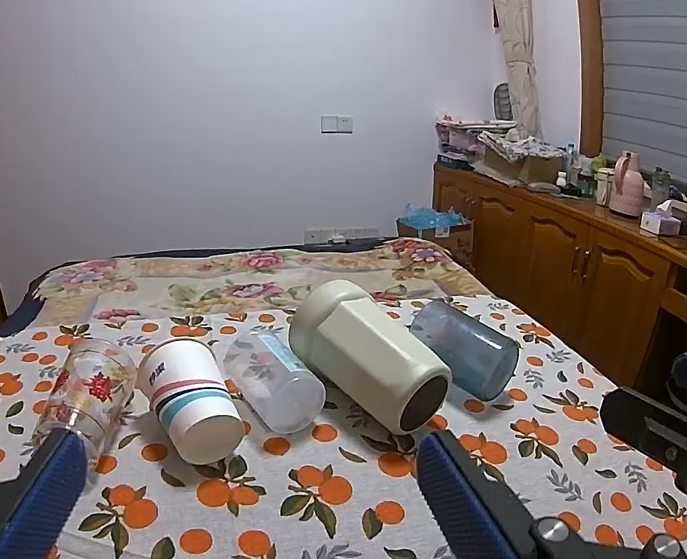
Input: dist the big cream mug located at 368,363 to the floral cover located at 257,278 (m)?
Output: about 1.046 meters
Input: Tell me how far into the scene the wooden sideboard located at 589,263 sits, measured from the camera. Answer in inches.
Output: about 59.3 inches
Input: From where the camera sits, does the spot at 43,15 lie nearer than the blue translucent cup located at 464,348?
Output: no
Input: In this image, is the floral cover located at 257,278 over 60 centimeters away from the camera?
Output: yes
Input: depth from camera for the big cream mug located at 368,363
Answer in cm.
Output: about 34.8 centimeters
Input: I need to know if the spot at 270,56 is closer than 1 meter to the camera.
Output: no
